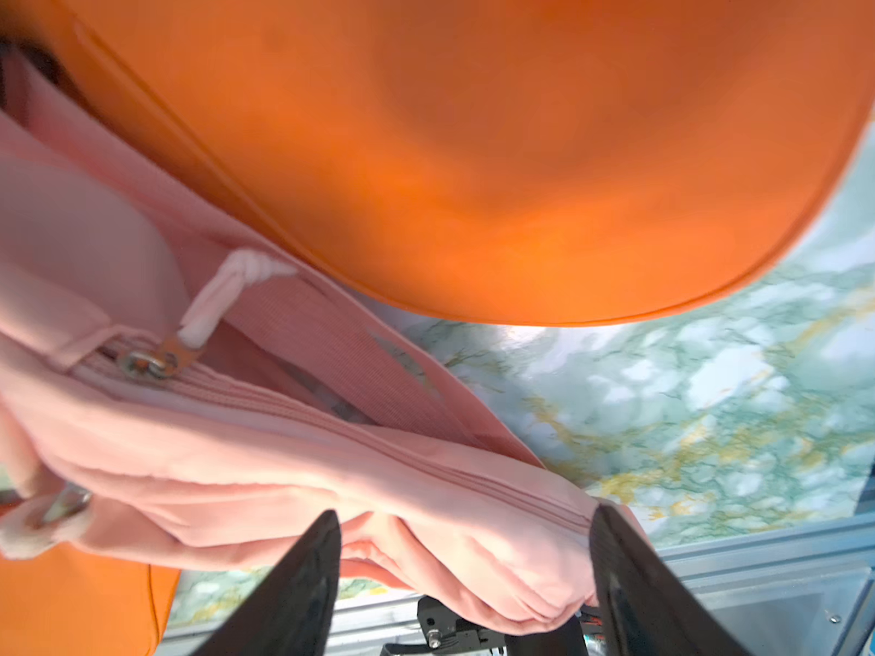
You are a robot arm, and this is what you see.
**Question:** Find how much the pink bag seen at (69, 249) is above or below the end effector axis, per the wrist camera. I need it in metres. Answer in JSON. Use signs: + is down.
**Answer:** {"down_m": -0.058}

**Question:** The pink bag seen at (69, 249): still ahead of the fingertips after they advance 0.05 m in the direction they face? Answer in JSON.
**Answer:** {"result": false}

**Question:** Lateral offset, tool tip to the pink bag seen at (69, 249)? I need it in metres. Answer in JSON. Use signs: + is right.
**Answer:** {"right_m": -0.111}

